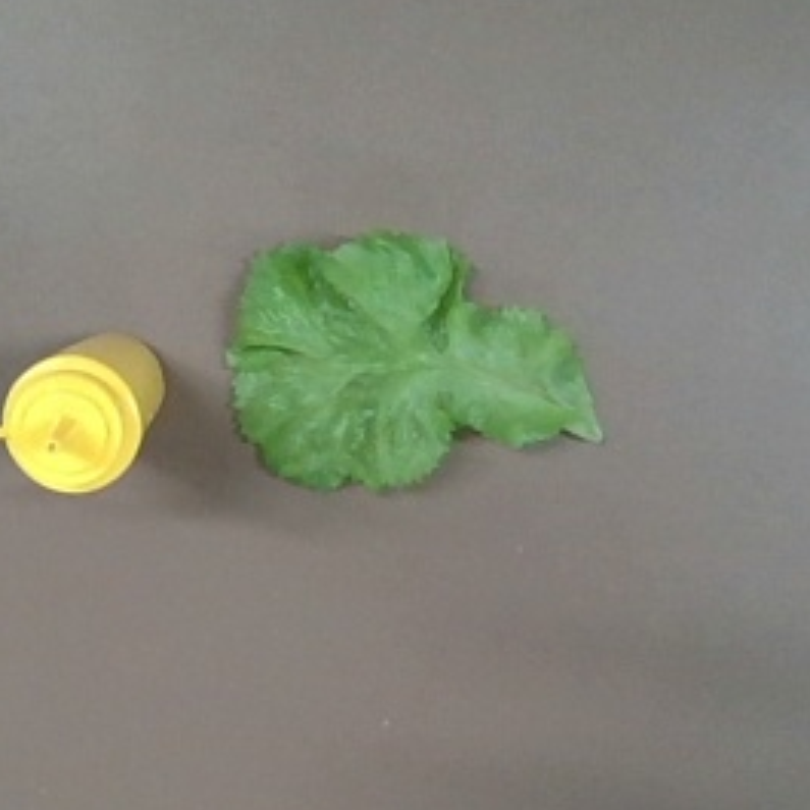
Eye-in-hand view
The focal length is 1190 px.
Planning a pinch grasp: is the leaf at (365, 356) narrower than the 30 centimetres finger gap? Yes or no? Yes
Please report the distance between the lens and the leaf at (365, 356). Around 52.6 centimetres
